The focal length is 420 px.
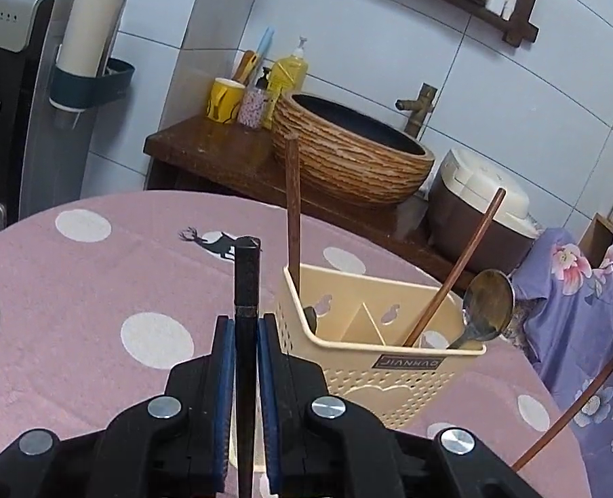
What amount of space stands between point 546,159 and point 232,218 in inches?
41.01

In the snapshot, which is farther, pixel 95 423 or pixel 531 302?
pixel 531 302

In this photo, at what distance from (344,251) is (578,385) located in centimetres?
73.7

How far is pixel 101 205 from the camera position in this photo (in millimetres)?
503

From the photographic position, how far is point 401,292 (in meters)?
0.307

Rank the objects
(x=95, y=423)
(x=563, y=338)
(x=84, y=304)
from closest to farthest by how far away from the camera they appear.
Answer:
(x=95, y=423), (x=84, y=304), (x=563, y=338)

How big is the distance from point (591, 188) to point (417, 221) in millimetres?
746

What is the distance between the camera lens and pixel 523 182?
3.868 ft

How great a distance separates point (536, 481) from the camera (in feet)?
1.235

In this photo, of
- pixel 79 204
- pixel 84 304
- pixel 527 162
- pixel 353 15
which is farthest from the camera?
pixel 527 162

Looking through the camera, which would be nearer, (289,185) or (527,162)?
(289,185)

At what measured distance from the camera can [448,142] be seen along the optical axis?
1.160 meters

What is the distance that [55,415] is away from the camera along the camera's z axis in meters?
0.251

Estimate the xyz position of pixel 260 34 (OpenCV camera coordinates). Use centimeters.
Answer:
(-11.7, -61.3, 108.0)

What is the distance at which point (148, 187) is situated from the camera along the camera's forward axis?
2.951ft

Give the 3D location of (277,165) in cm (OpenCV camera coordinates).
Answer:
(-6.3, -18.3, 89.9)

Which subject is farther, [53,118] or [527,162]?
[527,162]

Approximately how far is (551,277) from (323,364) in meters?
0.764

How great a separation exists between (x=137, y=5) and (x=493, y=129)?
101.1 centimetres

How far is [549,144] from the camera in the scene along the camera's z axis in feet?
3.649

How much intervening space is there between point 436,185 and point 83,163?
81.4 centimetres

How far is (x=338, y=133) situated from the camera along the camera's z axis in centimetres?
76.3

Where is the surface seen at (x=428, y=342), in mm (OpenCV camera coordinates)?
(98, 74, 316)
